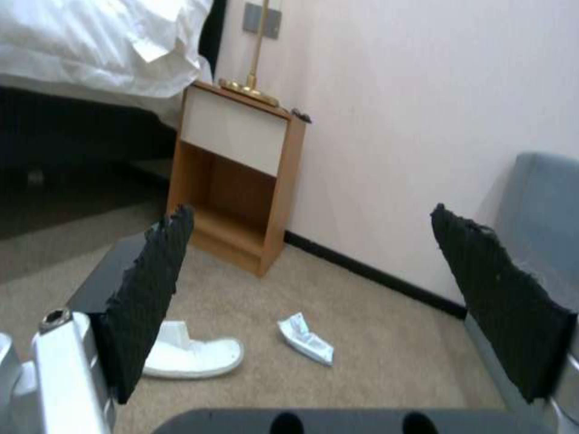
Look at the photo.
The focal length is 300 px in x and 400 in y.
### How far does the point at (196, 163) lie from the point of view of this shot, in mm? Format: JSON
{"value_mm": 1186}

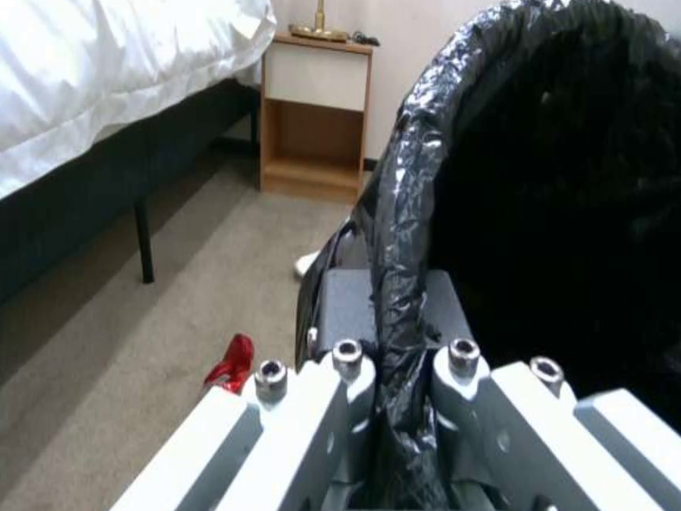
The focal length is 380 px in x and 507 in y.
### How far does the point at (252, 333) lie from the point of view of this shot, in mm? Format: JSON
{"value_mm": 872}

